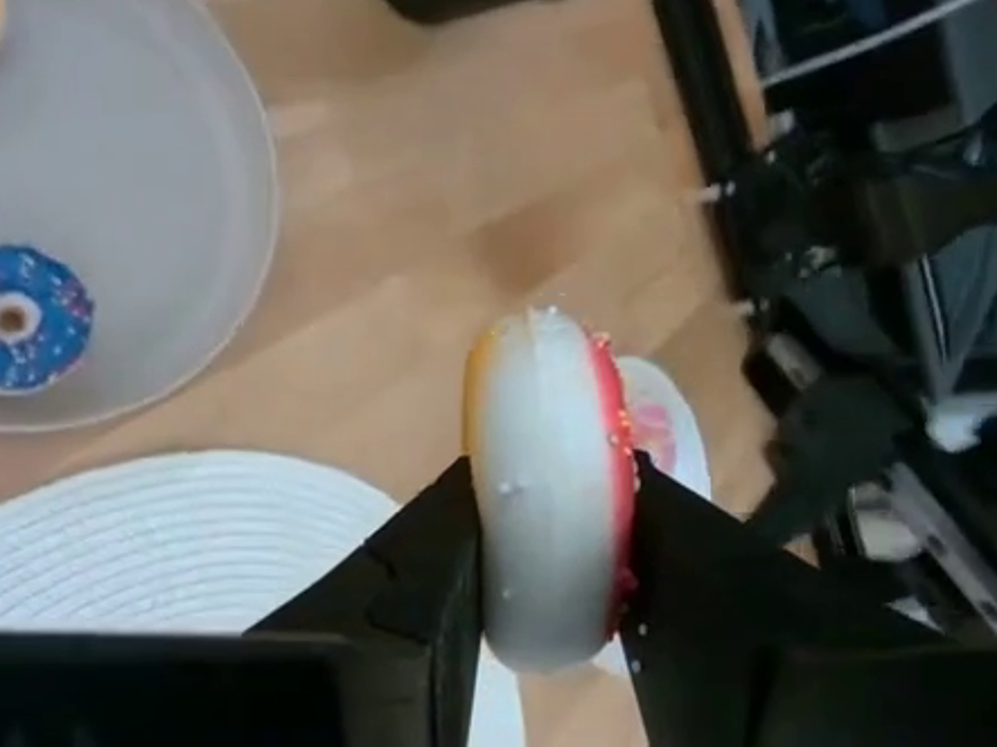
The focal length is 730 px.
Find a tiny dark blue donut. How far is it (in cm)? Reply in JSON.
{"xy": [3, 303], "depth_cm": 22.9}
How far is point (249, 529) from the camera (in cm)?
30.0
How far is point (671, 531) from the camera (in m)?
0.075
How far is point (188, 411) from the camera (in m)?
0.288
